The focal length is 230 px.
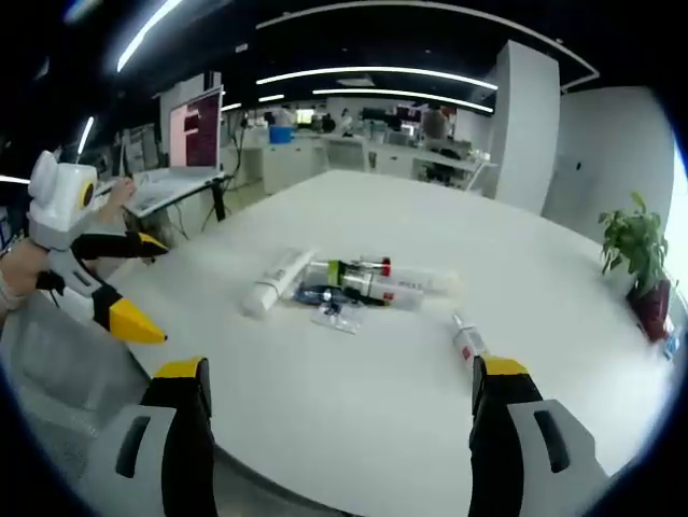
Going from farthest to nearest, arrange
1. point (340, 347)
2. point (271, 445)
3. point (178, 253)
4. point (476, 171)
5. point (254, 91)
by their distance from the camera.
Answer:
point (254, 91)
point (476, 171)
point (178, 253)
point (340, 347)
point (271, 445)

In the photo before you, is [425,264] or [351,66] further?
[351,66]

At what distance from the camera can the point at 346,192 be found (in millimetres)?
811

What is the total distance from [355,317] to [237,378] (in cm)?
17.5

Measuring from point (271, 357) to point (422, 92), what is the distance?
548.8 cm

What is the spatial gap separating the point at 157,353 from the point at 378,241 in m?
0.47

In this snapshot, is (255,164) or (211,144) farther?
(255,164)

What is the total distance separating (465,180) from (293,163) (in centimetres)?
243.1

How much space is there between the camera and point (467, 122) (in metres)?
3.96

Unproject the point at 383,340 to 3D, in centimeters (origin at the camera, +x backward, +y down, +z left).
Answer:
(-27.6, 10.5, -5.1)

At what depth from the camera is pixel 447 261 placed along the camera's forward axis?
0.44 m

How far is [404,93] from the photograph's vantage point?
389.7 cm

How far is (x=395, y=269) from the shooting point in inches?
13.65

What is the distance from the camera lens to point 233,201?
2903 mm

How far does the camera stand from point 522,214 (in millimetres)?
818

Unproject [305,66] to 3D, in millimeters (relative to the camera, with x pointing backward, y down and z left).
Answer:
(-3546, -4126, 811)

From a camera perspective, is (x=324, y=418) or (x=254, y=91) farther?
(x=254, y=91)

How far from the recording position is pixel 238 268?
0.39 metres

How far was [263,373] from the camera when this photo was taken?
0.739ft

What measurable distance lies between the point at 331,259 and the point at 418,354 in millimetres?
242

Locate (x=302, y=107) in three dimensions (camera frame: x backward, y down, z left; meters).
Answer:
(-4.367, -3.495, 0.956)

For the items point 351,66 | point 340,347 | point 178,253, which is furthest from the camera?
point 351,66

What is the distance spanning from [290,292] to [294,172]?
258.9 cm
